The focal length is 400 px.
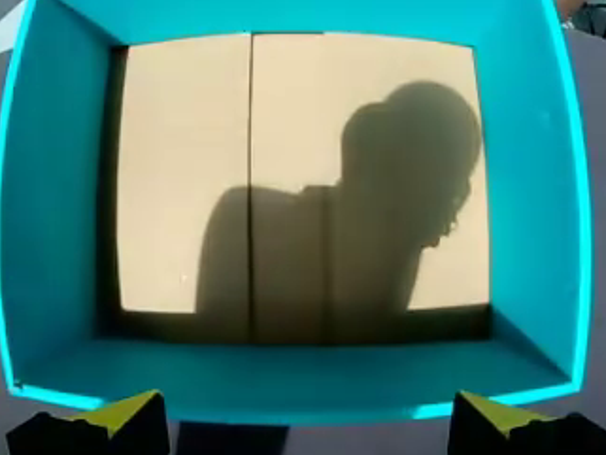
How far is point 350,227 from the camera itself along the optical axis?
0.333 m

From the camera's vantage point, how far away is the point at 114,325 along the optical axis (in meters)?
0.331

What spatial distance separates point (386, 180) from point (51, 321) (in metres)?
0.295

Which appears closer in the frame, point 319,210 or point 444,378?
point 444,378

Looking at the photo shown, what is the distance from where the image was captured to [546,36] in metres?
0.211

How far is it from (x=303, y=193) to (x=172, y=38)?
0.197 meters

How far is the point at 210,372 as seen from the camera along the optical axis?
0.256 metres

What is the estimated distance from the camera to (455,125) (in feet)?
1.104

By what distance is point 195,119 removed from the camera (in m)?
0.337

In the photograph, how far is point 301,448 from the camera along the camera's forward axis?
329 mm

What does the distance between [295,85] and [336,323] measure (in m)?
0.210

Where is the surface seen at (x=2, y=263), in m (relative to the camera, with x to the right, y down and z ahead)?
(-0.192, 0.020, 0.203)

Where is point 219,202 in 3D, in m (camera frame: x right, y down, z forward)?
(-0.070, -0.021, 0.334)

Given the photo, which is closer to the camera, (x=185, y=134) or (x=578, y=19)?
(x=185, y=134)

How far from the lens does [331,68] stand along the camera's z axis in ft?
1.113

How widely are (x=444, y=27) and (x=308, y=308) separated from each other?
27.8cm

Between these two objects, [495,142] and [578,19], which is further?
[578,19]

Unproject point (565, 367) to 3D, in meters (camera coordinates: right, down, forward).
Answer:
(0.167, 0.087, 0.203)

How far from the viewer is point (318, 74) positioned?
0.339m

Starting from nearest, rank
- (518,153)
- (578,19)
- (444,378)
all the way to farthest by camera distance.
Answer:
(444,378) → (518,153) → (578,19)

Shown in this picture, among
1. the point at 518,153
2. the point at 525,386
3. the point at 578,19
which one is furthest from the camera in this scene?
the point at 578,19

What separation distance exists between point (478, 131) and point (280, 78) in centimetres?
18.6

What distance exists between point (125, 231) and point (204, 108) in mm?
130
